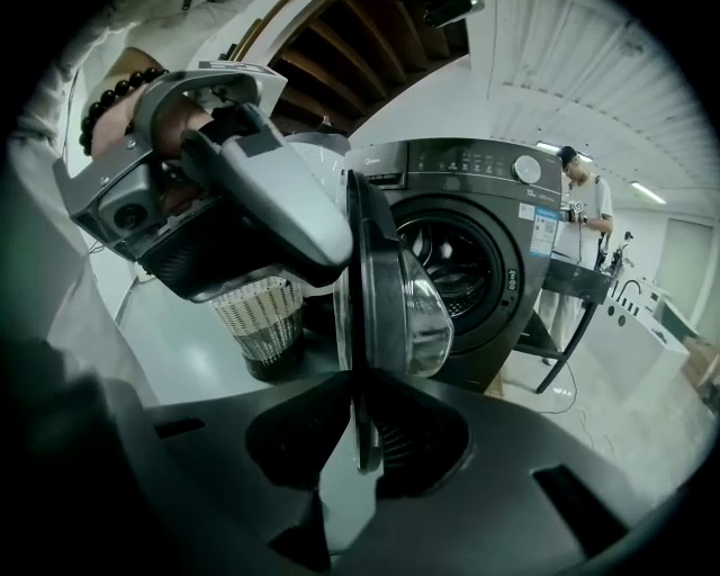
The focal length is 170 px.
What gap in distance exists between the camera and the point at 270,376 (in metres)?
0.659

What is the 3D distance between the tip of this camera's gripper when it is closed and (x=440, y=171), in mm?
448

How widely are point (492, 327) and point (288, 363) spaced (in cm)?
81.7

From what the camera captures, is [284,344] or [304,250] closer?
[304,250]

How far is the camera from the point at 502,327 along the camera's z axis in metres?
0.397

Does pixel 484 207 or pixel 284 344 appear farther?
pixel 284 344

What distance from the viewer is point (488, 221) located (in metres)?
0.332

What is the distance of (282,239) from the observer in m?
0.064

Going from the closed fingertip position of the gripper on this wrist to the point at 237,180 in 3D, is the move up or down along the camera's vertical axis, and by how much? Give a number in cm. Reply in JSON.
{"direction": "up", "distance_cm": 9.5}

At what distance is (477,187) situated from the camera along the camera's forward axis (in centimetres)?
31.4

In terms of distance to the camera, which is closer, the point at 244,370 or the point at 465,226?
the point at 465,226

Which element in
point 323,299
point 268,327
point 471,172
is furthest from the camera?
point 323,299

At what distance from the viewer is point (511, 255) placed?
33.1cm

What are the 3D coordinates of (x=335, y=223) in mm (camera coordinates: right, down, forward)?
(-11, -27, 70)

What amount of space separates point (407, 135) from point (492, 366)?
2.025 m

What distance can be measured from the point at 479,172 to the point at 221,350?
4.230ft

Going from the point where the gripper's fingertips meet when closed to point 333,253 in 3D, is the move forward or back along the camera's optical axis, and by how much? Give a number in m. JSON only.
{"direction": "back", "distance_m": 0.035}

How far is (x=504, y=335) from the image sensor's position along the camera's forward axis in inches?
15.71

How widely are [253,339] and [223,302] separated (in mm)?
178

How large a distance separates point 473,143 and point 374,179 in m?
0.270

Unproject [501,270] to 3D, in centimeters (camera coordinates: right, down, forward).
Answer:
(35.2, -4.0, 35.7)

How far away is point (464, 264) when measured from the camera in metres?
0.777

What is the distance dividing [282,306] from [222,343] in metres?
0.579

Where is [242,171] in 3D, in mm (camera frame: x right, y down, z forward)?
(-47, -45, 51)

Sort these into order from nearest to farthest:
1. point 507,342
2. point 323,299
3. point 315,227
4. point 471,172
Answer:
point 315,227, point 471,172, point 507,342, point 323,299

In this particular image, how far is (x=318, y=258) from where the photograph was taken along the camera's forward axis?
71 millimetres

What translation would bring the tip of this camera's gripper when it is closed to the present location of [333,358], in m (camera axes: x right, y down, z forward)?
(-0.132, 0.308, 0.702)
